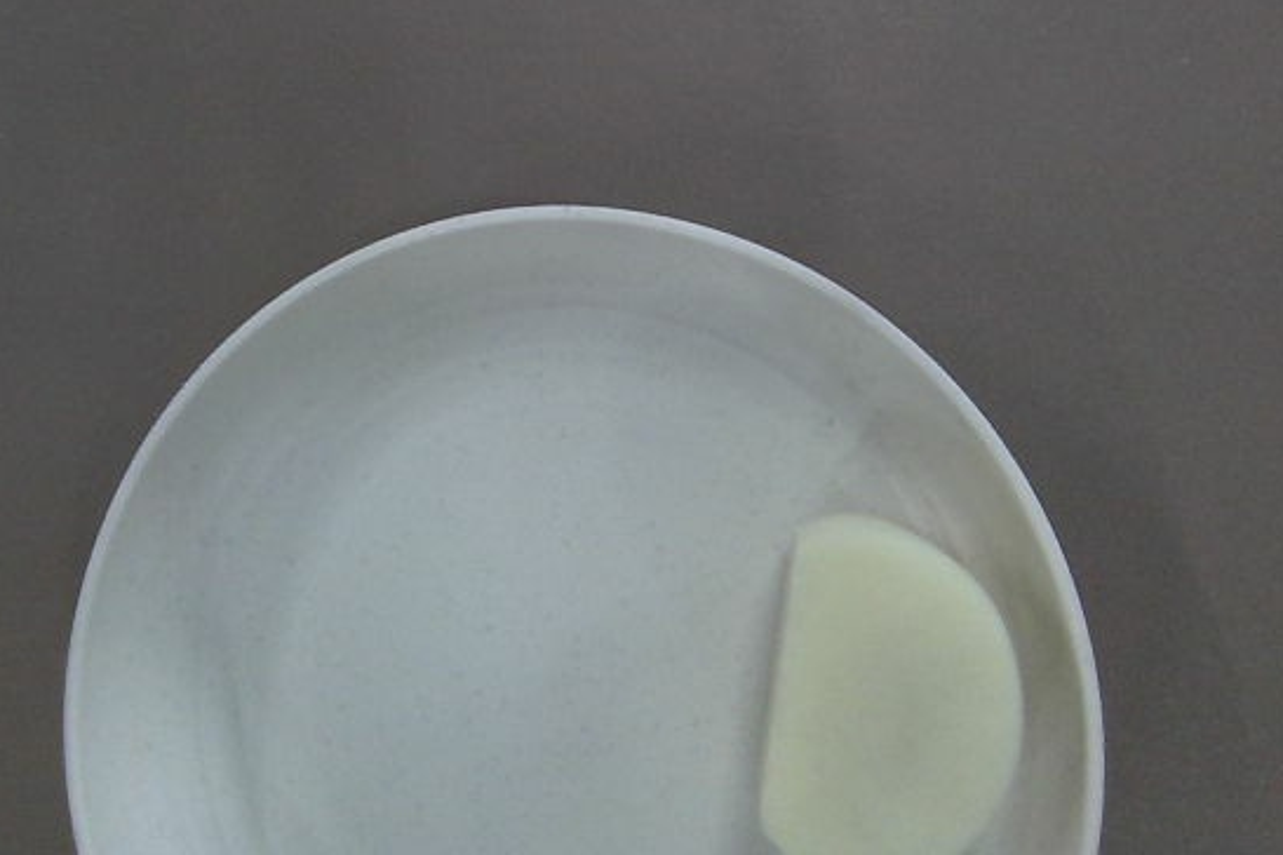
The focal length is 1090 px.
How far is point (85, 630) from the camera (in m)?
0.227
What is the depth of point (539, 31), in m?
0.256
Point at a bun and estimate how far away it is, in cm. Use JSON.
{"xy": [898, 715], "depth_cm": 21.8}
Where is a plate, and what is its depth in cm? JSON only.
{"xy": [262, 365], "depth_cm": 23.1}
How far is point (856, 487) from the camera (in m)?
0.224
